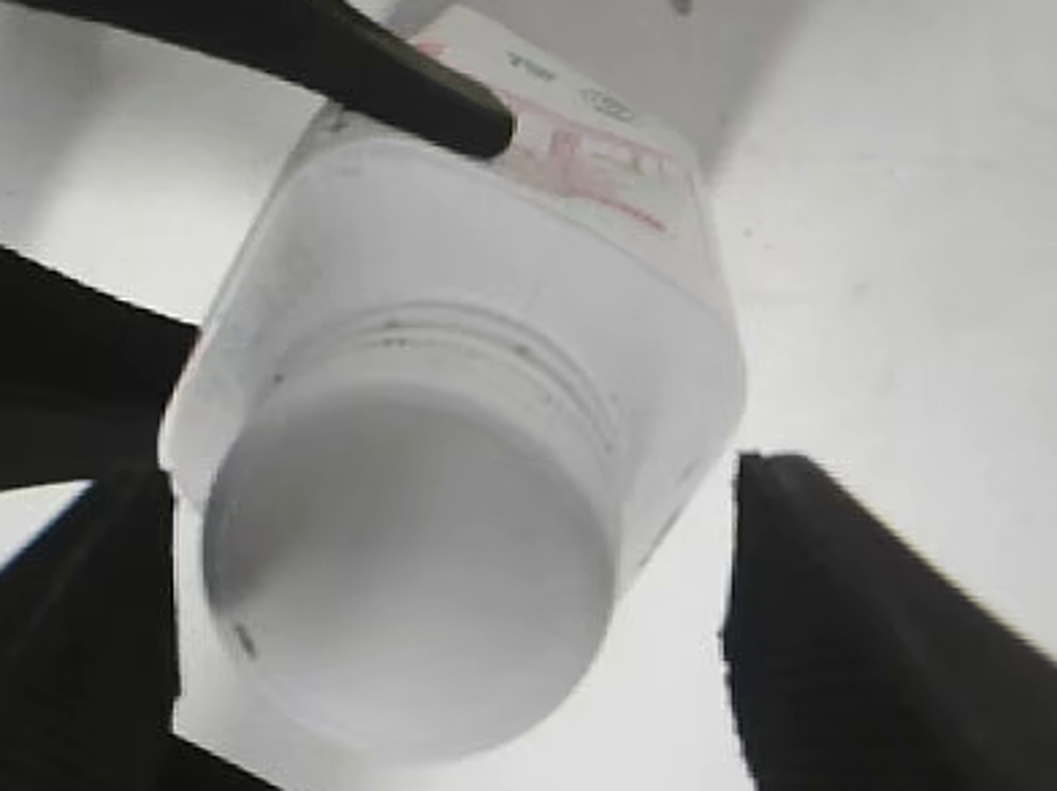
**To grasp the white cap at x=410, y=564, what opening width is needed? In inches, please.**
about 1.5in

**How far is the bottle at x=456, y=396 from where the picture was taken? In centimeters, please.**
about 11.8cm

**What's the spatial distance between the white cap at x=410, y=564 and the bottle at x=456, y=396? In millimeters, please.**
about 16mm

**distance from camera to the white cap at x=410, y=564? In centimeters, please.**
about 12.1cm

